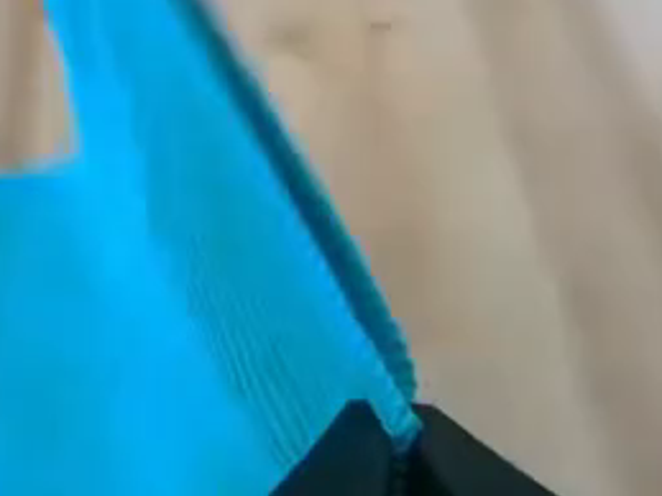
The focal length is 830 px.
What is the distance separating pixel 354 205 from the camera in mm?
286

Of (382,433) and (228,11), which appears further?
(228,11)

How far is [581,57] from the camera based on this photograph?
1.163 feet

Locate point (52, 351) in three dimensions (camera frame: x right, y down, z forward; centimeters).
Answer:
(-7.7, 2.9, 22.7)

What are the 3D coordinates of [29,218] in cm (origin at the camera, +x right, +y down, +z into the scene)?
(-9.2, -0.9, 25.1)

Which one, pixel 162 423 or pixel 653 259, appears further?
pixel 653 259

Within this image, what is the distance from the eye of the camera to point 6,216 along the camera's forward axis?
0.820 feet

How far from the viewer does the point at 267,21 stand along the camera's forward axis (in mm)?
336

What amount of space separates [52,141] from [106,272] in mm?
64

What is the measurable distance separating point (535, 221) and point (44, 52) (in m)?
0.188

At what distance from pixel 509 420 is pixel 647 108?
163mm

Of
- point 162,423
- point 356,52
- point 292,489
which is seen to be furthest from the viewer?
point 356,52

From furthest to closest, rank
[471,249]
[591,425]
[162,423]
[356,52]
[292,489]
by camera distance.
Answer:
1. [356,52]
2. [471,249]
3. [591,425]
4. [162,423]
5. [292,489]

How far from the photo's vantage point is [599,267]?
28.7 centimetres

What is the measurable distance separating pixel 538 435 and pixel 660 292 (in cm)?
7.7

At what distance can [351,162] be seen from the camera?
29.8cm

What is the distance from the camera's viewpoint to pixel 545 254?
0.287 m

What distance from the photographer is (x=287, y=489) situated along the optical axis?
78mm

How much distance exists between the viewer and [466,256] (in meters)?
0.280

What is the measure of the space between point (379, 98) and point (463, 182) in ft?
0.159

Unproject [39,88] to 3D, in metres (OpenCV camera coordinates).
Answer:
(-0.103, -0.056, 0.294)

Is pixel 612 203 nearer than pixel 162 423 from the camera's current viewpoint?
No

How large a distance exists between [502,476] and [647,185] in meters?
0.259
